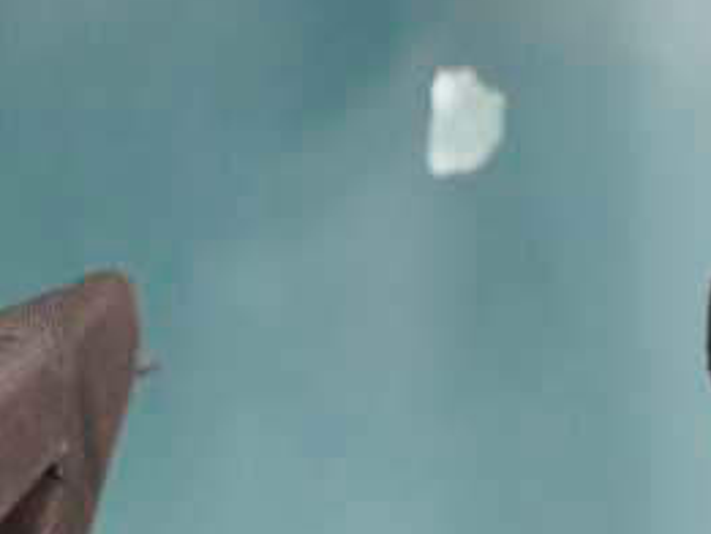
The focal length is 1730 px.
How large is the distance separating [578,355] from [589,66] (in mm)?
50

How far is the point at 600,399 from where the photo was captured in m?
0.274

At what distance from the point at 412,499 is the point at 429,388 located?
1.8 cm

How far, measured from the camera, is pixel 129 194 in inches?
11.34

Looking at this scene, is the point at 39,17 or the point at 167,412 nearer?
the point at 167,412

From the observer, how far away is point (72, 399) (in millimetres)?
144

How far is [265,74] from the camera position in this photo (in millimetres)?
293

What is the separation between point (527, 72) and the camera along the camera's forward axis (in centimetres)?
29.0

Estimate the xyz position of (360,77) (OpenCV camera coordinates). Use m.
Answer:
(0.001, -0.032, 0.292)

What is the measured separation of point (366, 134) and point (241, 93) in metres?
0.022

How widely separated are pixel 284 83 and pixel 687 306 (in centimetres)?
7.7

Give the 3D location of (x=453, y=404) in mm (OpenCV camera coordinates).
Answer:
(16, 22, 275)

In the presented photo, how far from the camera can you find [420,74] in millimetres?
291

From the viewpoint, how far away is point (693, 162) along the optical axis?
0.284 metres

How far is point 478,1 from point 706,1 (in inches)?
1.54

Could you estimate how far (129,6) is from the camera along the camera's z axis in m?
0.298

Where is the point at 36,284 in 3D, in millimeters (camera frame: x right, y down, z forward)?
(-52, 3, 284)

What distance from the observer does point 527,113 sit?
0.288 m

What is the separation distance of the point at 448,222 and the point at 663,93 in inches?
1.67
